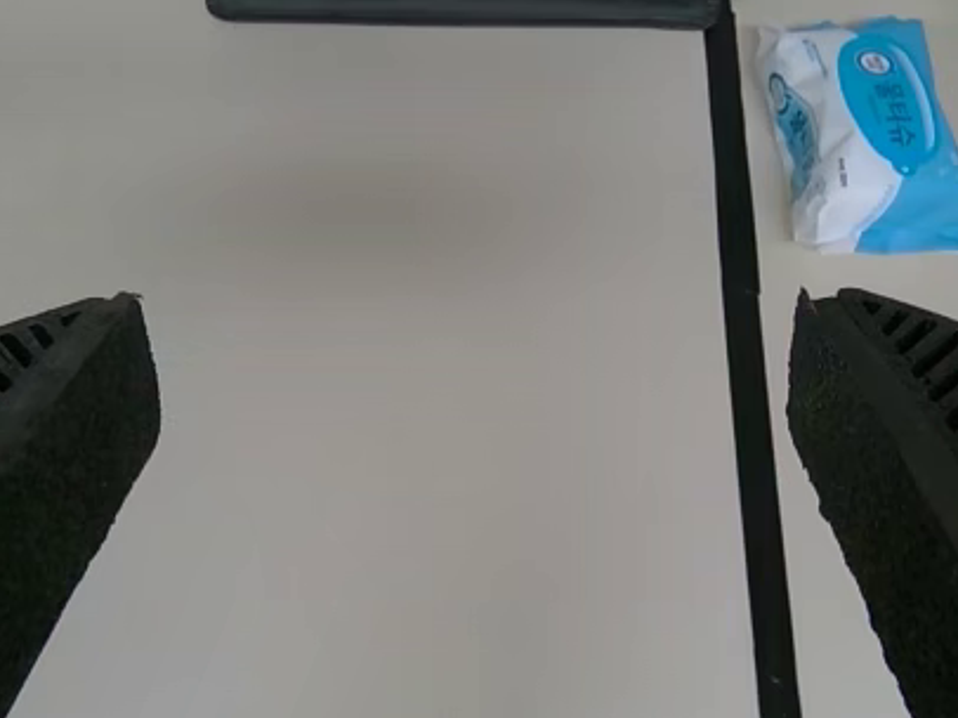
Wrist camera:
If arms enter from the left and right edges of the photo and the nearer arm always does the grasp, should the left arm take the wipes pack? no
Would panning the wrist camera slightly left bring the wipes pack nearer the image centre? no
